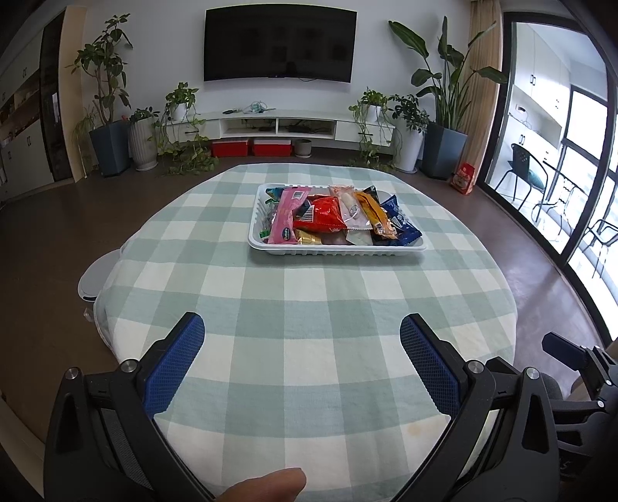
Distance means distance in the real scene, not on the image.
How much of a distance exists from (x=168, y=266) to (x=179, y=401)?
21.9 cm

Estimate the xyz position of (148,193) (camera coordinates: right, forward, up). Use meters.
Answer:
(-1.304, 1.698, 0.459)

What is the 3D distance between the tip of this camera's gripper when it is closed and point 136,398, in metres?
0.097

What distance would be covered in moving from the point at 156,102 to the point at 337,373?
2.957 metres

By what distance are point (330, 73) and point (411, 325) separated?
252.7cm

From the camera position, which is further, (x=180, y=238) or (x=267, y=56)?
(x=267, y=56)

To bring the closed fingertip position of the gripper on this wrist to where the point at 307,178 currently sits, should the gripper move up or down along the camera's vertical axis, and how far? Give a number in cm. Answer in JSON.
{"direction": "up", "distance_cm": 21.9}

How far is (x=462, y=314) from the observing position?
0.986ft

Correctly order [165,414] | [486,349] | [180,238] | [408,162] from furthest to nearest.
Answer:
[408,162] > [180,238] > [486,349] > [165,414]

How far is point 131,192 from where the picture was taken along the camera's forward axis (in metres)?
1.725

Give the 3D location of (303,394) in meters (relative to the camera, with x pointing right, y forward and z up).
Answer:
(0.002, 0.216, -0.154)

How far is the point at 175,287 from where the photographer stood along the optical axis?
311 millimetres

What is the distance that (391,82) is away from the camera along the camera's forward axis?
1995mm

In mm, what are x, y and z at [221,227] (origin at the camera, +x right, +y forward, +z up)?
(-151, 431, 38)

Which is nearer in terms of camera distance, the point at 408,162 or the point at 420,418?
the point at 420,418

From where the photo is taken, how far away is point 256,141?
7.212 ft

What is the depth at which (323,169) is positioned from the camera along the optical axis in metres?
0.671

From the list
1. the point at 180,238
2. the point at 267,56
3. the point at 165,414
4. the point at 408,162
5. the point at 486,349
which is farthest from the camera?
the point at 408,162

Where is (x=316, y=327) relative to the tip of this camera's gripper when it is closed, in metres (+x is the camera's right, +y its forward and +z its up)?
(0.019, 0.154, -0.064)

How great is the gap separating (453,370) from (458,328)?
290mm

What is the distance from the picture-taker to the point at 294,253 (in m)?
0.378

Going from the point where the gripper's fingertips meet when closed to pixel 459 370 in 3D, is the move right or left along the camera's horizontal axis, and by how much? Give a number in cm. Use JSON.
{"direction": "right", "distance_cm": 5.6}

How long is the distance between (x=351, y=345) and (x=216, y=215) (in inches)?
14.00

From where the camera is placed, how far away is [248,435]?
6.86 inches

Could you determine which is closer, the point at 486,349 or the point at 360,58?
the point at 486,349

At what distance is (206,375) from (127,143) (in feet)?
9.657

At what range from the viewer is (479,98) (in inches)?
63.25
